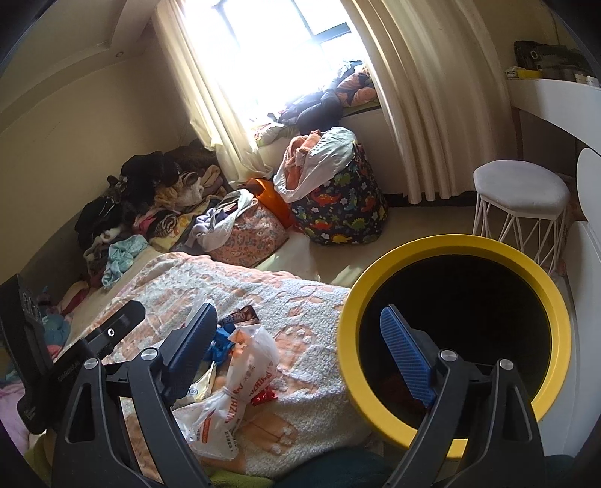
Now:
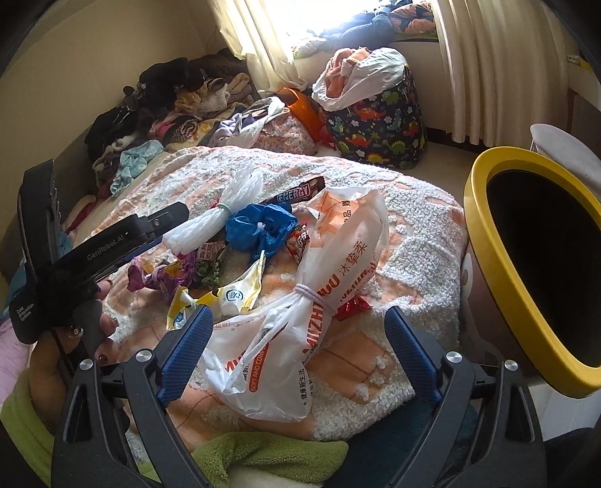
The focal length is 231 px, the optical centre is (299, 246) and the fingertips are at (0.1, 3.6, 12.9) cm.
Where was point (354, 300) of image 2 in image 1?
[263, 394]
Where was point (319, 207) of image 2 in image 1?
[234, 340]
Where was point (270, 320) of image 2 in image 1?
[207, 405]
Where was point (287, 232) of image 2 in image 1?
[227, 349]
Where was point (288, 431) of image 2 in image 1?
[230, 468]
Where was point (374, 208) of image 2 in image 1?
[256, 345]
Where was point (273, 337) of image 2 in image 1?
[209, 414]
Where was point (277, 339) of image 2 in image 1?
[213, 415]
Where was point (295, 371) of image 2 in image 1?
[223, 432]
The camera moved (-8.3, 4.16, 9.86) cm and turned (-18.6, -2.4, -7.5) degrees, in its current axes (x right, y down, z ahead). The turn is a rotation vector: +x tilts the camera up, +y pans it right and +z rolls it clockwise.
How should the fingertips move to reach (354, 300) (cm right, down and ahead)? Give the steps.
Same point in image 1: (263, 394)
Lens distortion: too large to triangulate
Estimated depth ≈ 15.8 cm
Right of the camera ≈ 3.9 cm
Down from the camera ≈ 3.8 cm
From the fingertips = (right, down, depth) − fingertips = (3.9, 3.8, 15.8) − (0.1, 3.6, 12.9) = (3.8, 0.2, 2.9) cm
Between the fingers? no
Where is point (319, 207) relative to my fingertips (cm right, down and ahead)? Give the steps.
Same point in image 1: (234, 340)
Lens distortion: too large to triangulate
Estimated depth ≈ 15.8 cm
Right of the camera = (x − centre x) × depth / focal length = (319 − 299) × 15.8 / 231 = 1.4 cm
Down from the camera = (y − centre y) × depth / focal length = (207 − 246) × 15.8 / 231 = -2.7 cm
From the fingertips = (right, down, depth) − fingertips = (1.4, -2.7, 15.8) − (0.1, 3.6, 12.9) = (1.3, -6.3, 2.9) cm
Between the fingers? no
